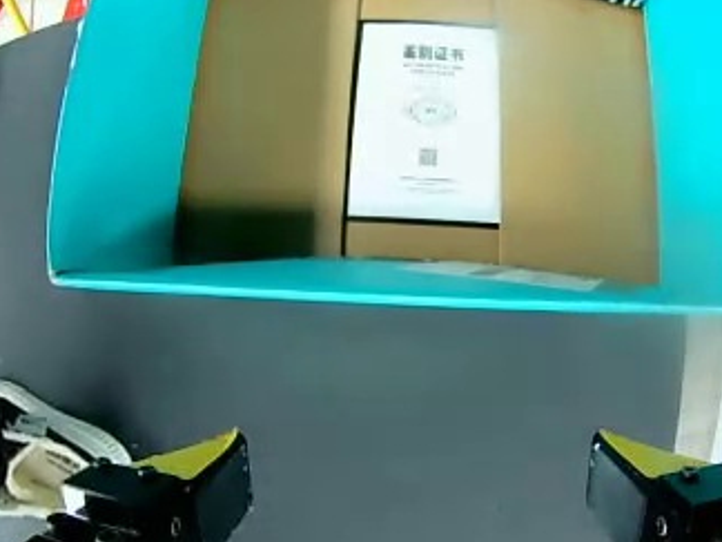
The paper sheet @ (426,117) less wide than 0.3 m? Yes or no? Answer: yes
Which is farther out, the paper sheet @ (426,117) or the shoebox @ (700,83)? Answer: the paper sheet
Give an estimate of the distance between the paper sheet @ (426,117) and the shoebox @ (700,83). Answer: 0.209 m
